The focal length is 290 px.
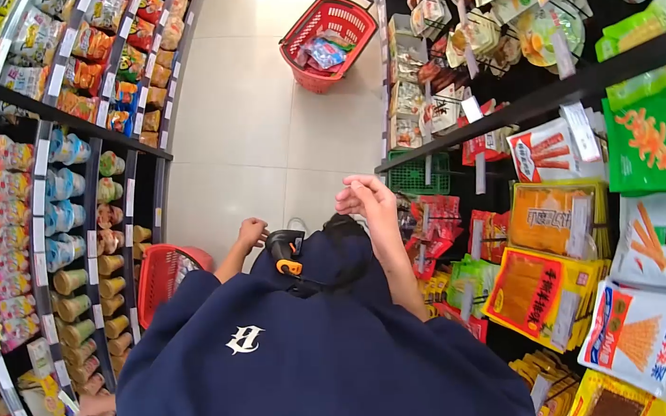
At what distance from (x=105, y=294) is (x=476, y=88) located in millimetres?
1838

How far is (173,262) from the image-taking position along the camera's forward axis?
1.33 meters

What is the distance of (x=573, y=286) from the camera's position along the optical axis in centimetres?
40.6

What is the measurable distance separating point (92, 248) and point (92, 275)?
0.10 m

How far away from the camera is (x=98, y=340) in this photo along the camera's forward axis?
74.3 centimetres

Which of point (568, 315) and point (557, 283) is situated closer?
point (568, 315)

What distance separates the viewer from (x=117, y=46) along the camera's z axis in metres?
0.74

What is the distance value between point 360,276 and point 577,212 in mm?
428

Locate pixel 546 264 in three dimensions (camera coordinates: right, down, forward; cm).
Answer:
(46.1, 12.3, 49.4)

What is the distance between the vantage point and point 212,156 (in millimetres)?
1645

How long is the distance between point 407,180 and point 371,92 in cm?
53.6

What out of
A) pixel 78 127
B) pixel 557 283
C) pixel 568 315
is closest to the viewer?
pixel 568 315

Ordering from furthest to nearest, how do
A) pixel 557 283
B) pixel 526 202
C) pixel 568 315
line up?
pixel 526 202 → pixel 557 283 → pixel 568 315

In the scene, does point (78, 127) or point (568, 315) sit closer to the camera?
point (568, 315)

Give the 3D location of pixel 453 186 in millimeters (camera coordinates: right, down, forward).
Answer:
(623, -108, 1406)

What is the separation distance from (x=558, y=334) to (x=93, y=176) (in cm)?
133.2

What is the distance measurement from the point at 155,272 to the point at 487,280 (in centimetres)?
137.0

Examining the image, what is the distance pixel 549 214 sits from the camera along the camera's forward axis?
516mm

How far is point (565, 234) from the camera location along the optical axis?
0.47m

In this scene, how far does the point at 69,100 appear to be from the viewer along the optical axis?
0.61 metres

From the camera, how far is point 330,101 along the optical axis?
1.53 metres

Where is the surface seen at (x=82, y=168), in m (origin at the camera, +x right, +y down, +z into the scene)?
(-0.845, -0.127, 0.710)
